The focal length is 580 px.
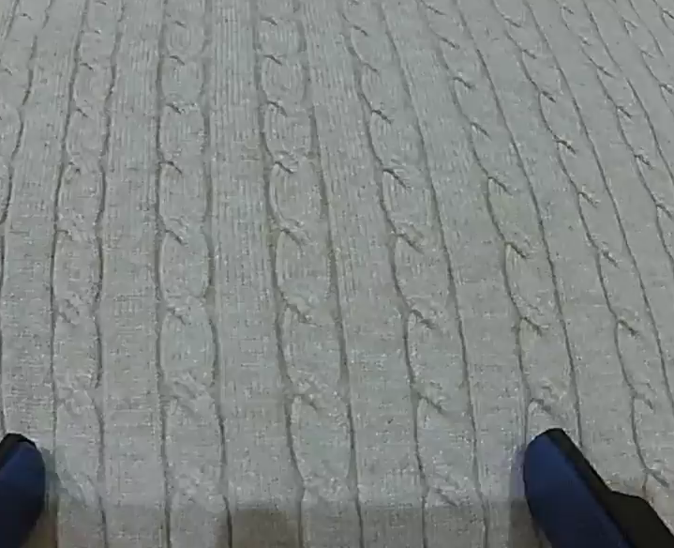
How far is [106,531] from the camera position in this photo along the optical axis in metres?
0.10

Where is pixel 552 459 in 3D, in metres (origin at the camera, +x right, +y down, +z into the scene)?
(0.041, 0.034, 0.099)

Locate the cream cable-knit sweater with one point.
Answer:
(291, 196)

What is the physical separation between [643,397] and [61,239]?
5.34 inches

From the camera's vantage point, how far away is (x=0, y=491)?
0.270ft

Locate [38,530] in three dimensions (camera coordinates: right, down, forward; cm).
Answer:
(-5.8, 5.1, 9.4)

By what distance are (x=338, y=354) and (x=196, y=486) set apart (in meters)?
0.04

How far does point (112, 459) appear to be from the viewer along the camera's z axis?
0.10m

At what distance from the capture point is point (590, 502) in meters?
0.09

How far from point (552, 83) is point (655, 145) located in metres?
0.04

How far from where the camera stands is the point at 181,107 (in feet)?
0.46

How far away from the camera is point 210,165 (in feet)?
0.43

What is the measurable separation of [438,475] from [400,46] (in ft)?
0.38

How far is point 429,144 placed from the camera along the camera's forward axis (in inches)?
5.49

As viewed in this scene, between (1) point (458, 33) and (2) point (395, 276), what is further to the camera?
(1) point (458, 33)

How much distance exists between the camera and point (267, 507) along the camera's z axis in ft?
0.33

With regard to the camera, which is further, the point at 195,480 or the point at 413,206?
the point at 413,206

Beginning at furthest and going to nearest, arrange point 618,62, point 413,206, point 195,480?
point 618,62, point 413,206, point 195,480
